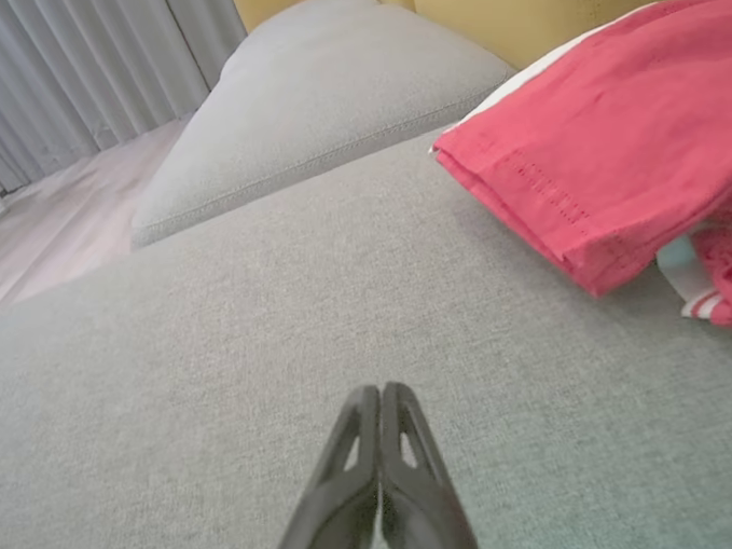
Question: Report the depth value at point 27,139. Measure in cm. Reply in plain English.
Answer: I'd say 374.6 cm.

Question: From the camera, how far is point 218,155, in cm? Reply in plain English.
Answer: Roughly 74.6 cm from the viewpoint.

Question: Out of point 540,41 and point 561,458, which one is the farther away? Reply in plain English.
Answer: Point 540,41 is more distant.

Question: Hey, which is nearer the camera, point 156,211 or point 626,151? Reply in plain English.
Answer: That would be point 626,151.

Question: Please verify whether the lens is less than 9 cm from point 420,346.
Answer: no

